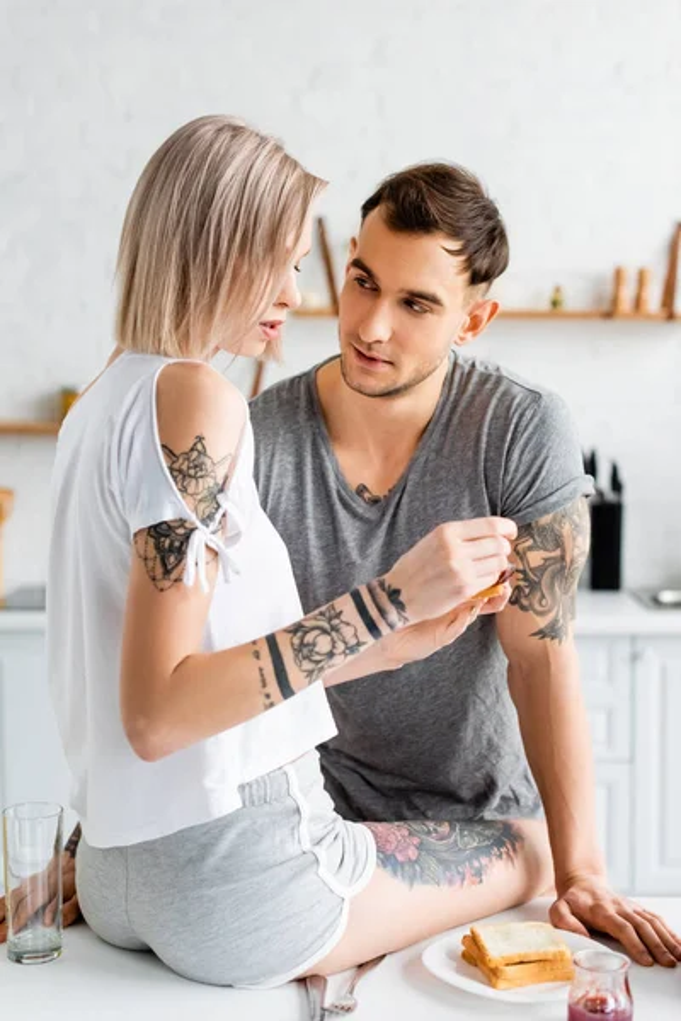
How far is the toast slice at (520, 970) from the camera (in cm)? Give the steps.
Opposite edges: (461, 958), (572, 975)
Real size ≈ 12.3 cm
Apparent size = sqrt((572 - 461)^2 + (975 - 958)^2) = 112 px
Focal length ≈ 1380 px
Depth = focal length * real size / apparent size = 1380 * 12.3 / 112 = 151.6 cm
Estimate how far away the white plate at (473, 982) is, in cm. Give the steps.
Opposite edges: (422, 951), (606, 950)
Real size ≈ 20.5 cm
Apparent size = sqrt((606 - 422)^2 + (951 - 950)^2) = 184 px
Depth = focal length * real size / apparent size = 1380 * 20.5 / 184 = 153.8 cm
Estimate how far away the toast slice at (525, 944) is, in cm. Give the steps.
Opposite edges: (474, 946), (561, 938)
Real size ≈ 9.7 cm
Apparent size = sqrt((561 - 474)^2 + (946 - 938)^2) = 87 px
Depth = focal length * real size / apparent size = 1380 * 9.7 / 87 = 153.9 cm
